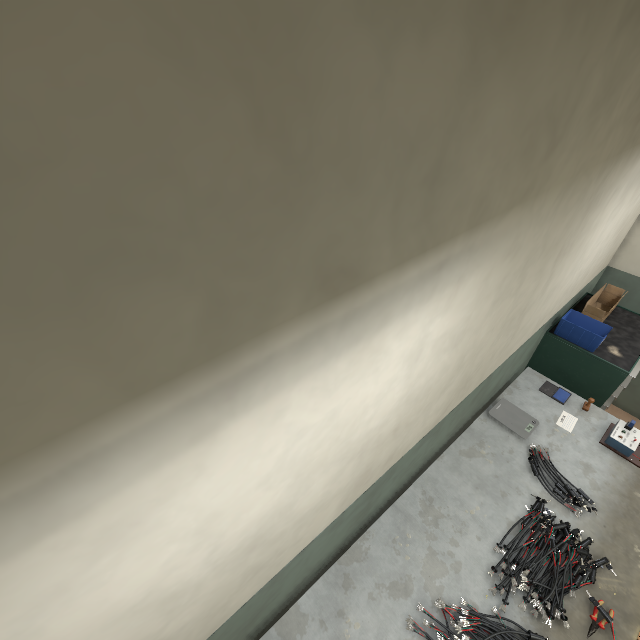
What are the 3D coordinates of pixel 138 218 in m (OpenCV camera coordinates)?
(-0.163, -0.091, 0.313)

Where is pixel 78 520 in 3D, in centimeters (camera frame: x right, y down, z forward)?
(-31.1, 25.8, 44.7)

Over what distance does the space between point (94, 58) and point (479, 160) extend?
618 millimetres

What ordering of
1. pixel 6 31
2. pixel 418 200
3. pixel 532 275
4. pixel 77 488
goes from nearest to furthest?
pixel 6 31 → pixel 77 488 → pixel 418 200 → pixel 532 275

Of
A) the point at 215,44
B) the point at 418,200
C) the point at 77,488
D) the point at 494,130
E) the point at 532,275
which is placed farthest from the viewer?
the point at 532,275

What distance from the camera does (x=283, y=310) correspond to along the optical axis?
50.1 cm

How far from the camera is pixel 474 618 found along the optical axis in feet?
4.082

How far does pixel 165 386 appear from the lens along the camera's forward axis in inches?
16.92

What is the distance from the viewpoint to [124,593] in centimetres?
60.0

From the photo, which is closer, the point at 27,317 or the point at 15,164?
the point at 15,164

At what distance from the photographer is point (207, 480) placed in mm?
592

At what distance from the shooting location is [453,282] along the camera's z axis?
855mm

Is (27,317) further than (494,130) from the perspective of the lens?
No

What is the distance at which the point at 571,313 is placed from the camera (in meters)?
2.213

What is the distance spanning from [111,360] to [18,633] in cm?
45.2

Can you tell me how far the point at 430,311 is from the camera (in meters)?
0.853

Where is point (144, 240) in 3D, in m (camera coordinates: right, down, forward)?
(-0.165, -0.075, 0.326)

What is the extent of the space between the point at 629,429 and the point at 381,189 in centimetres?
212.0

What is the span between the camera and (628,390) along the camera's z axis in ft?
9.261

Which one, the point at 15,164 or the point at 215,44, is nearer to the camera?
the point at 15,164

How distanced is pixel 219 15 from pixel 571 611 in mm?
1953

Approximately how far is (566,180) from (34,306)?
127.6 cm

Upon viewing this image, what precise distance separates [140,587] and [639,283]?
3.286 m
